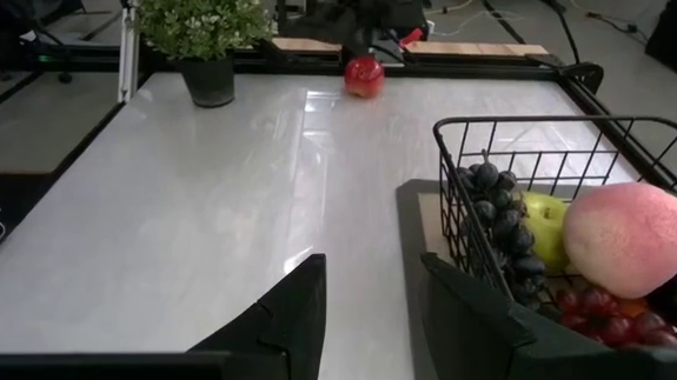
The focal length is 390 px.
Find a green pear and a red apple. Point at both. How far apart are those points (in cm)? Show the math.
Green pear: pixel (546, 207), depth ≈ 33.3 cm
Red apple: pixel (365, 74), depth ≈ 57.7 cm
Gap across the image ≈ 24.6 cm
Depth gap = 57.7 - 33.3 = 24.4 cm
Total distance = √(gap across the image² + depth gap²) = √(24.6² + 24.4²) = 34.6 cm
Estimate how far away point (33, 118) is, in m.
2.116
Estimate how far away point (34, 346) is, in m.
0.299
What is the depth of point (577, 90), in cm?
61.8
